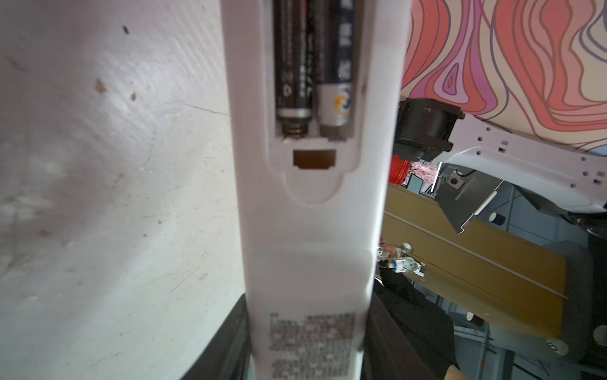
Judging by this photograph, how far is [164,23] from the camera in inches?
2.92

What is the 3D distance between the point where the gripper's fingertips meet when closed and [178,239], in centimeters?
7.9

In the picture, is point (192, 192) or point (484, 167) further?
point (484, 167)

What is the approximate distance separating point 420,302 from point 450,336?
15.3 cm

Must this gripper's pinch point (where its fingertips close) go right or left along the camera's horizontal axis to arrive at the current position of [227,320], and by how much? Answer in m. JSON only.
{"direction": "left", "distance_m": 0.027}

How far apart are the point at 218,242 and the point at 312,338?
4.10 inches

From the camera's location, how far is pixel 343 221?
65mm

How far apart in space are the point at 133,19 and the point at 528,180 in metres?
0.430

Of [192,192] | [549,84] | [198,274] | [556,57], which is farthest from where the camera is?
[549,84]

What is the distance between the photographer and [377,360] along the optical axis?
7.3 cm

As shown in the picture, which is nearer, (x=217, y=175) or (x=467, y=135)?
(x=217, y=175)

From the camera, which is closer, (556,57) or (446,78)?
(556,57)

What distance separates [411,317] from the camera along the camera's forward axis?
92.3cm

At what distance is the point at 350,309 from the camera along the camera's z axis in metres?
0.076

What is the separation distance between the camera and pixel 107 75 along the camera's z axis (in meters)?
0.066

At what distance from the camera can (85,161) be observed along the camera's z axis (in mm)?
69

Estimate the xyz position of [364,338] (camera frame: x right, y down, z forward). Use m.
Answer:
(0.023, 0.054, 0.082)

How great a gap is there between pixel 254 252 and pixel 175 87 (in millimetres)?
70

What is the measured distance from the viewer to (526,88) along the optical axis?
0.495m

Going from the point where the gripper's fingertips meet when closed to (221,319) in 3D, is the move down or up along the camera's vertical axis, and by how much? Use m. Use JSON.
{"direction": "down", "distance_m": 0.072}

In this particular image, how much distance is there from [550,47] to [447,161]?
0.367 meters

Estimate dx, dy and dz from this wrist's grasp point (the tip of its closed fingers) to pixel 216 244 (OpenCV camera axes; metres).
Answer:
(-0.064, -0.012, 0.062)

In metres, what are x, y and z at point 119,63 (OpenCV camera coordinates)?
(-0.059, -0.037, 0.068)

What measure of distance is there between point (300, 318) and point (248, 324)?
0.069 ft

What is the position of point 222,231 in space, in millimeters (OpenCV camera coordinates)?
(-61, 30, 155)

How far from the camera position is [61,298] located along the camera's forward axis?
0.078 metres

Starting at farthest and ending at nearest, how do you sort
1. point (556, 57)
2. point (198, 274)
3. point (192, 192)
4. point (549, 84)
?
point (549, 84) > point (556, 57) > point (198, 274) > point (192, 192)
